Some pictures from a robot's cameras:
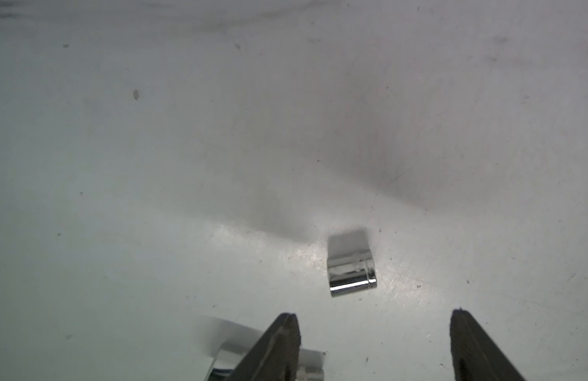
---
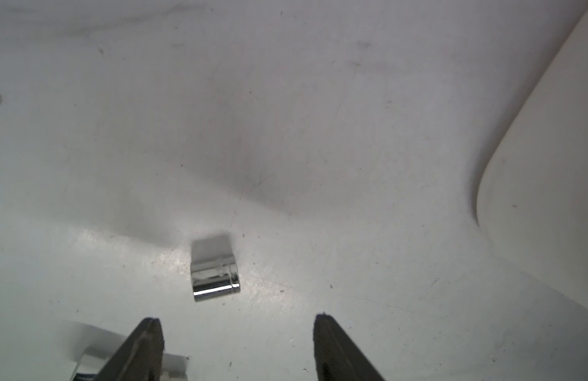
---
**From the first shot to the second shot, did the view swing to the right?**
yes

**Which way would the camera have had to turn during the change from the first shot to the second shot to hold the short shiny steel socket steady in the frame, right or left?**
left

